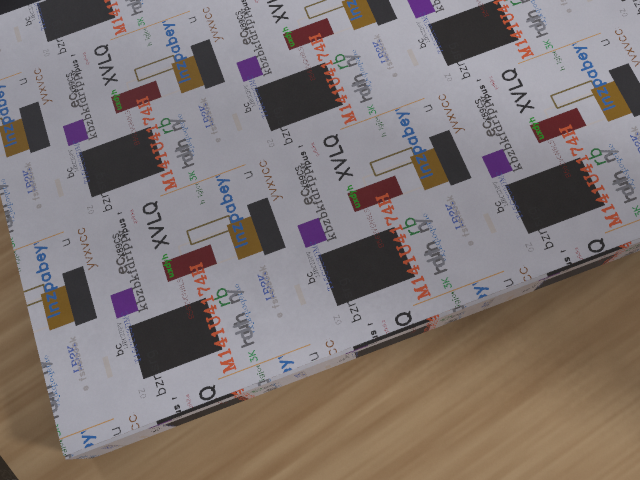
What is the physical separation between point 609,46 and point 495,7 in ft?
0.125

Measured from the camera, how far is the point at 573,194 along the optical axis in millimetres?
212

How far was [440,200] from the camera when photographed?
0.214 metres

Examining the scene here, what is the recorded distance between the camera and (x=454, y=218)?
0.213m

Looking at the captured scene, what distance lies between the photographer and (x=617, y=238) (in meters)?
0.207

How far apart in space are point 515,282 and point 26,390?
6.25 inches

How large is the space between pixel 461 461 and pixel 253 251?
0.293ft

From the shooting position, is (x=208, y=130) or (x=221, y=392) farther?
(x=208, y=130)

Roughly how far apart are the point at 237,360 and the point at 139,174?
0.068 meters

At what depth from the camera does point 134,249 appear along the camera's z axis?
0.714 ft

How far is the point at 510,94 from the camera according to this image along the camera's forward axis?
0.222 meters

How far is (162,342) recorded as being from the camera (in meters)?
0.209

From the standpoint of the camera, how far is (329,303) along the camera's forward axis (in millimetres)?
208

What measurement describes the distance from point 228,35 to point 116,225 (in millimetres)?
74

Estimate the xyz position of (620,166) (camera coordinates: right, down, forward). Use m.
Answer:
(0.091, -0.022, 0.213)

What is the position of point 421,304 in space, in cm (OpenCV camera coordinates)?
(3.0, 1.9, 20.6)

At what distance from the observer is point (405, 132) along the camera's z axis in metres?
0.222

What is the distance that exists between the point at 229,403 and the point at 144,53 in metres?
0.119

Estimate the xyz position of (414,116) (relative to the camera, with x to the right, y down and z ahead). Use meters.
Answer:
(0.030, -0.039, 0.223)
